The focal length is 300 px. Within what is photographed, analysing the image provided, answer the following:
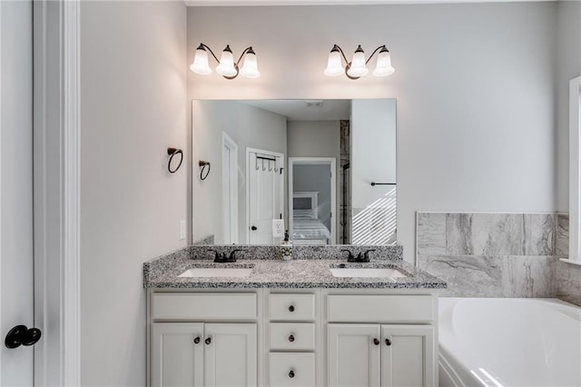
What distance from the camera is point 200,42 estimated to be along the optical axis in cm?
218

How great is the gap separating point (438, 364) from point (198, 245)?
1654 mm

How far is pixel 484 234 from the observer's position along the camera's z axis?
2.12m

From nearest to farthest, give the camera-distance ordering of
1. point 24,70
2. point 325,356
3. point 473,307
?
1. point 24,70
2. point 325,356
3. point 473,307

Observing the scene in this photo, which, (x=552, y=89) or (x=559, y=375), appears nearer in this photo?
(x=559, y=375)

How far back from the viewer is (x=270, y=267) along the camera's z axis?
1930mm

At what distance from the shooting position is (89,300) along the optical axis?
117cm

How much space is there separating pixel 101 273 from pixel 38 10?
993mm

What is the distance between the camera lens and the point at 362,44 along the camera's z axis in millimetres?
2156

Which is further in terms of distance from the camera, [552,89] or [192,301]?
[552,89]

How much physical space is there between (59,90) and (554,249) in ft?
9.78

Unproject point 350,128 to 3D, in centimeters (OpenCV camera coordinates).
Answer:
(44, -48, 218)

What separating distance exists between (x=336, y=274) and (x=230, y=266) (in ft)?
2.35

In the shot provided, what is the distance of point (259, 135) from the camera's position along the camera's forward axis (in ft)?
7.27

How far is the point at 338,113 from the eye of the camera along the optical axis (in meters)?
2.18

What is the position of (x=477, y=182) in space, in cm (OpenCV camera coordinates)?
(134, -8, 213)

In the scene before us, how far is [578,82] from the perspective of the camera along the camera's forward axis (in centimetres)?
196

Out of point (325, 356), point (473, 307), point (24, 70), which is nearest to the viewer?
point (24, 70)

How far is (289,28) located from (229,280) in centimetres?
180

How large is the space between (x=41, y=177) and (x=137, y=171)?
0.50 meters

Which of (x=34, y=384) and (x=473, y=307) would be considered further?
(x=473, y=307)

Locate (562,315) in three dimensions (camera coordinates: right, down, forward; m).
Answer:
(1.71, 0.77, 1.85)

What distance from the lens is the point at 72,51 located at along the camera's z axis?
3.48 ft
